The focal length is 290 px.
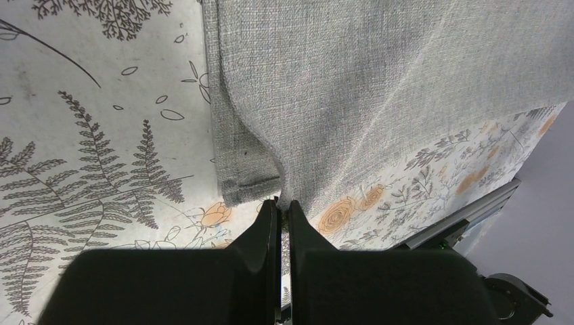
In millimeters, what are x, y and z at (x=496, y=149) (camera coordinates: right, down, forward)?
(289, -23, 400)

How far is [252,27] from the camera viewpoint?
0.121m

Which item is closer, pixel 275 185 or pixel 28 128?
pixel 28 128

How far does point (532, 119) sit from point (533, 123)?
0.020 m

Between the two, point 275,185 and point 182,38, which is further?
point 275,185

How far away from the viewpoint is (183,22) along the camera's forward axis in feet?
0.345

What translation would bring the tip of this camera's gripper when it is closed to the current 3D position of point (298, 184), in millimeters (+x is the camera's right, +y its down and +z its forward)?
(8, -8, 23)

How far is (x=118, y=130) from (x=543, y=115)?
55.7cm

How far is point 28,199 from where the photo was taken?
0.356 ft

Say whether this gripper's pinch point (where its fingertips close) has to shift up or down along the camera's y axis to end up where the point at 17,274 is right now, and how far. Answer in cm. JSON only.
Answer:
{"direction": "down", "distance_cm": 2.7}

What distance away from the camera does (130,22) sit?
3.80 inches

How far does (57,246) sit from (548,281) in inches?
33.93

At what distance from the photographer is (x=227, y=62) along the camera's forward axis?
12.2 cm

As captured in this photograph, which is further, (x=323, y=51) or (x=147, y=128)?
(x=323, y=51)

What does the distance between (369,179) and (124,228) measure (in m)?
0.183

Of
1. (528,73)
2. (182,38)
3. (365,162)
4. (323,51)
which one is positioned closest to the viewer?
(182,38)

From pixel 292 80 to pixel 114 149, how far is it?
0.086 m

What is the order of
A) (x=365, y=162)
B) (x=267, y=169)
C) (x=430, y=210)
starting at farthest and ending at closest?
(x=430, y=210), (x=365, y=162), (x=267, y=169)

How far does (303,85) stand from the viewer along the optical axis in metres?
0.151

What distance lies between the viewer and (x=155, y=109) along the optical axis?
0.383 ft

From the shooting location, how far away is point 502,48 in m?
0.249

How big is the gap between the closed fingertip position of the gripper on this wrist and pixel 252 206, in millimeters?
39

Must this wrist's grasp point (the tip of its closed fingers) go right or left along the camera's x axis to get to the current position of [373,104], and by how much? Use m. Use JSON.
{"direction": "right", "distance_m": 0.055}

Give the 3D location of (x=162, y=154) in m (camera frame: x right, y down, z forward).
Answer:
(-0.056, -0.005, 0.129)

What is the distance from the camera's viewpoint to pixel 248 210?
0.182m

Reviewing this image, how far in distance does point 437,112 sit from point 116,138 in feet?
0.770

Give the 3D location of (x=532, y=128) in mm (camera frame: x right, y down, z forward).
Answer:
(373, -57, 440)
